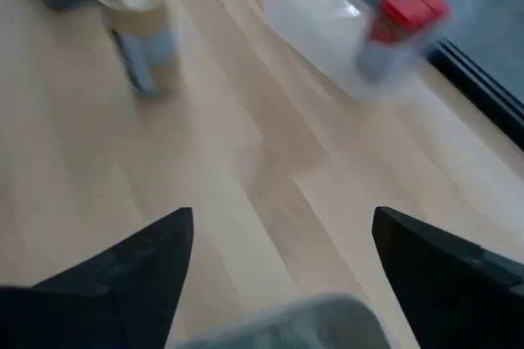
<question>Suppose you drive the end effector forward by 7 in. Would you still come up short of the red block located at (394,33)?</question>
<answer>yep</answer>
<question>Please estimate the fingertips' distance from the cylinder located at (140,43). Use a full sentence.</question>
<answer>The distance separating the cylinder located at (140,43) from the fingertips is 9.4 in.</answer>
<question>In the wrist camera image, does the gripper need to move up or down to point straight at the red block located at (394,33)? Use a full sentence.</question>
<answer>To be aimed dead at the red block located at (394,33), I should move in my camera view up.</answer>
<question>Side offset from my fingertips to the red block located at (394,33)? Use a full sentence.</question>
<answer>I need to move sideways to line up with the red block located at (394,33), and the move is 5.0 in to the right.</answer>
